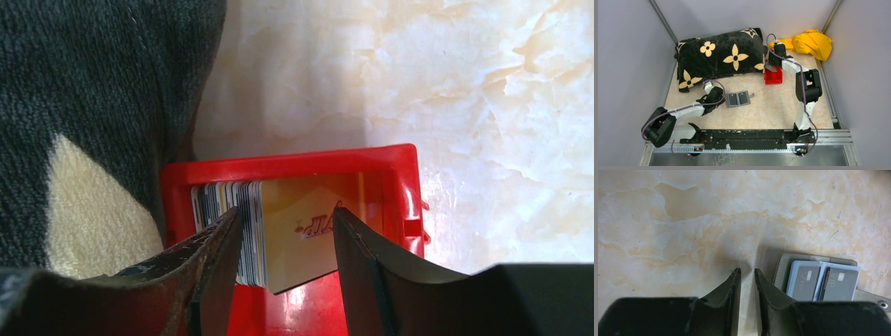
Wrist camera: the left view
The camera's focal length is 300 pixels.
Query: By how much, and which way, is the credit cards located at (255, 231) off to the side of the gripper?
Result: Left 0.6 inches.
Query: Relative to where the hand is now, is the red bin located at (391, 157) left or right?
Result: Right.
